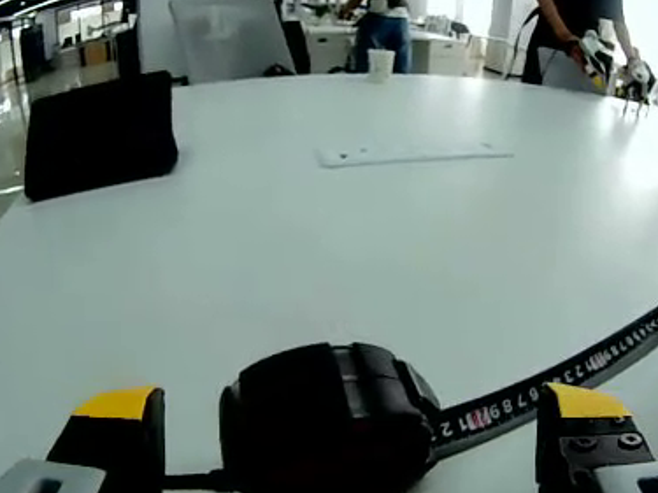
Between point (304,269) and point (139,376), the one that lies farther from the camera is point (304,269).
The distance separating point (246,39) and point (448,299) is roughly 1.091 m.
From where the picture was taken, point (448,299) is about 0.269 m away.
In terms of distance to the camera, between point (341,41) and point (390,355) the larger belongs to point (341,41).
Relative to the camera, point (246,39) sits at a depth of 1.028 m.
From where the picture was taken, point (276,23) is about 1.069 m away.
